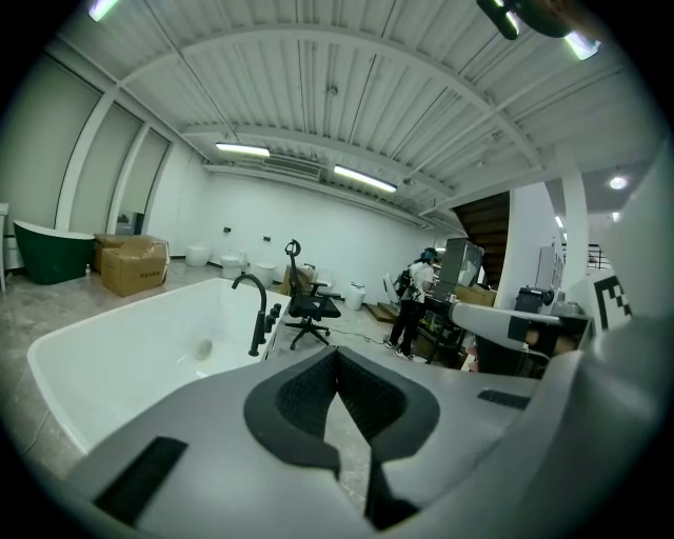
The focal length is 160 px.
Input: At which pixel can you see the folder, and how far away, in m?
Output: no folder visible
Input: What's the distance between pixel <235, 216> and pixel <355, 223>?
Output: 3.15 meters
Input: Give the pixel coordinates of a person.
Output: <407, 305>
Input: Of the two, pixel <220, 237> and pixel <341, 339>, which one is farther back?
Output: pixel <220, 237>
